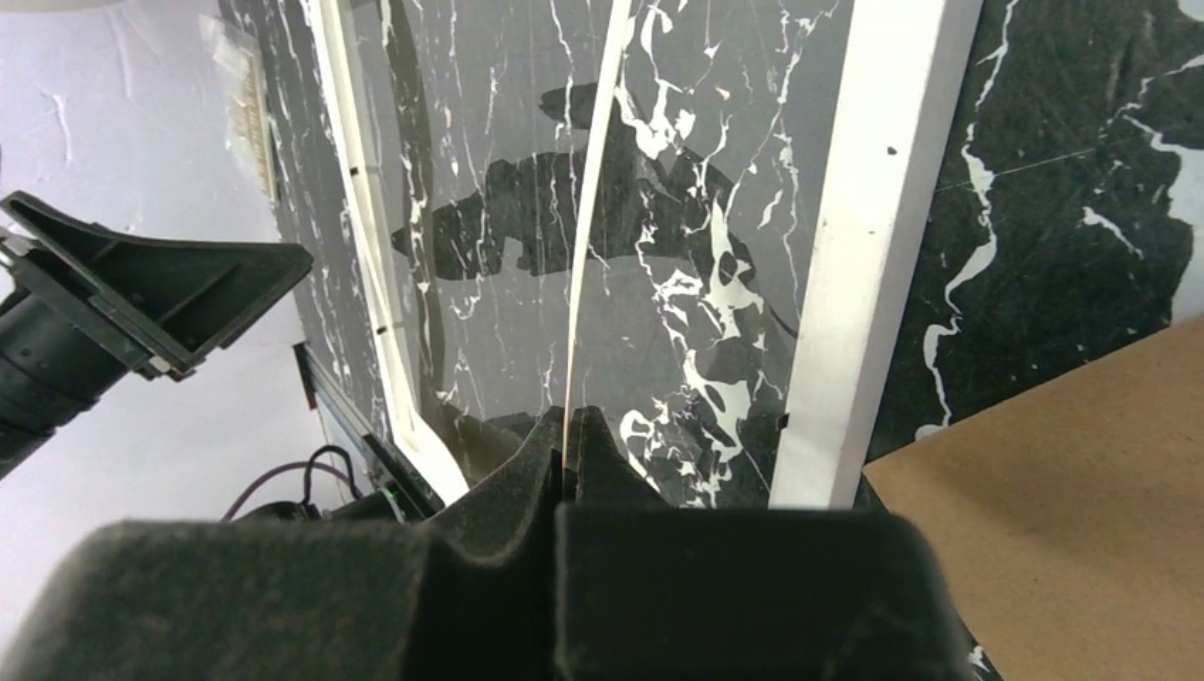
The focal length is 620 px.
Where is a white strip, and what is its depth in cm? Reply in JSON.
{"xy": [909, 36], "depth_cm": 11.2}
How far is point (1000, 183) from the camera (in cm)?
11.4
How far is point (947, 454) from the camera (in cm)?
13.7
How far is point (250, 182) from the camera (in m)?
0.637
